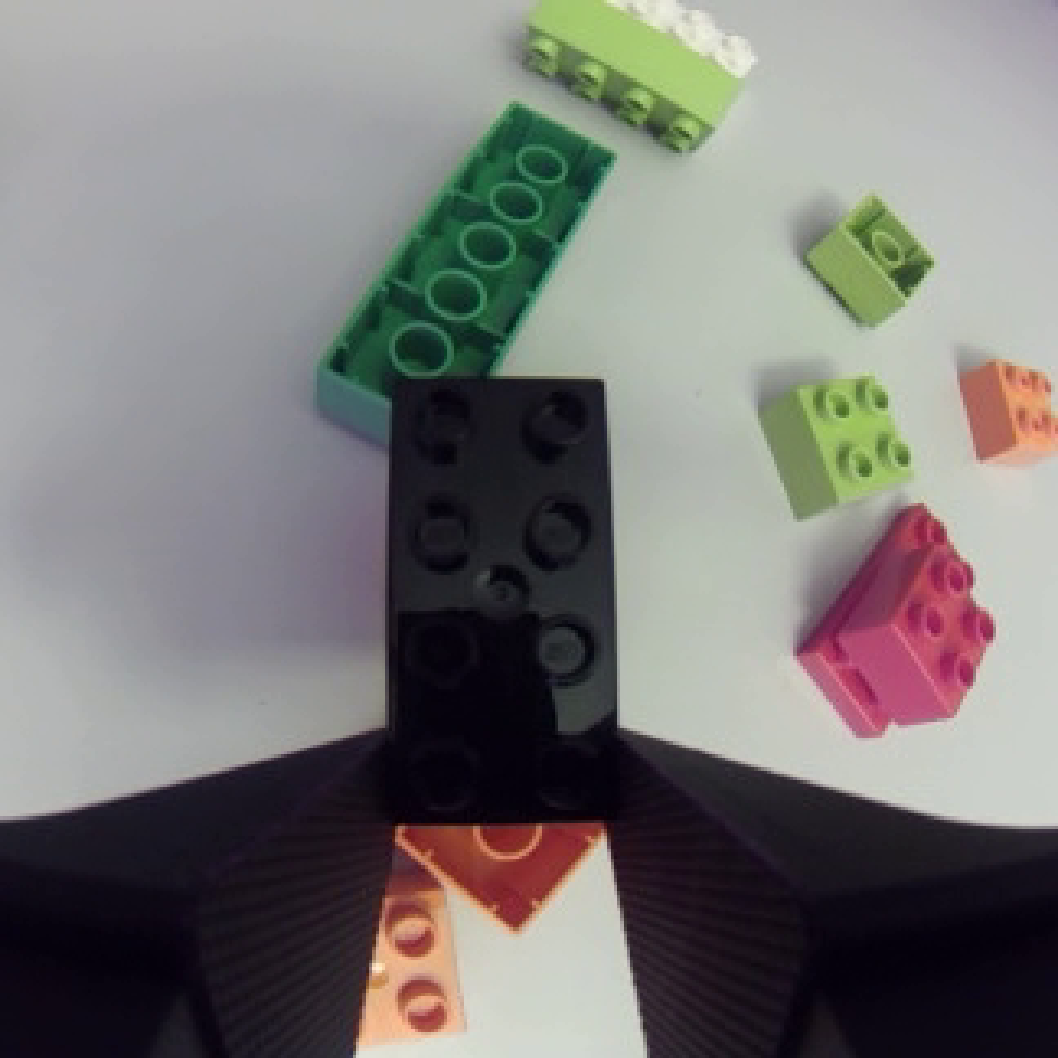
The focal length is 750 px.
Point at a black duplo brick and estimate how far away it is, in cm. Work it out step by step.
Position in the image: (497, 537)
Edges: (499, 380), (499, 824)
Size in the image = 824 - 380 = 444 px
Actual size ≈ 6.5 cm
Depth = focal length * actual size / size in the image = 750 * 6.5 / 444 = 11.0 cm
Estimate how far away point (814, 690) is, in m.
0.178
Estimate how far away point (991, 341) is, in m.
0.235
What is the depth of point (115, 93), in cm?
16.2
